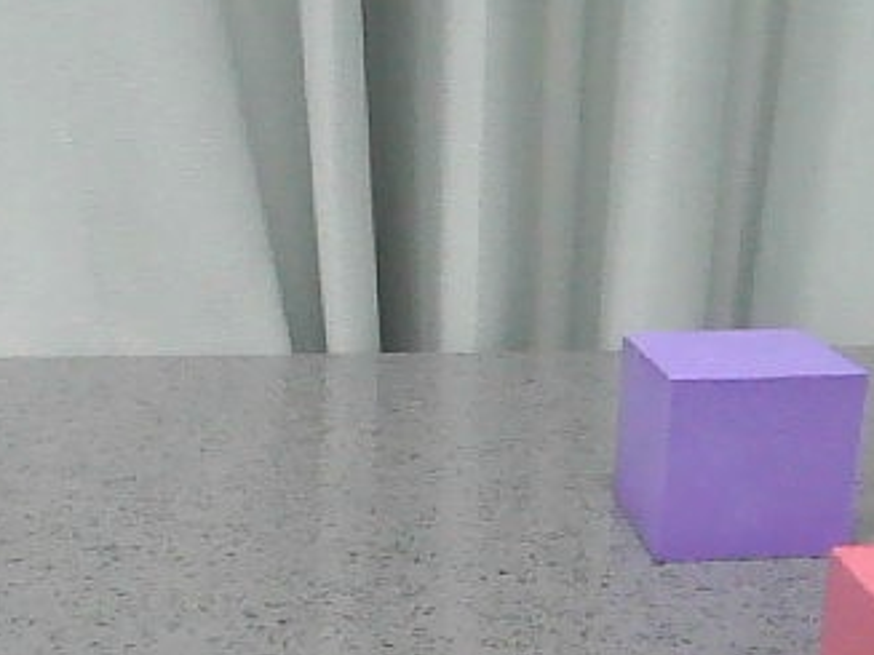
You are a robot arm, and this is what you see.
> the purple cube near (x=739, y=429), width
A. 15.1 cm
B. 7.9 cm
B.
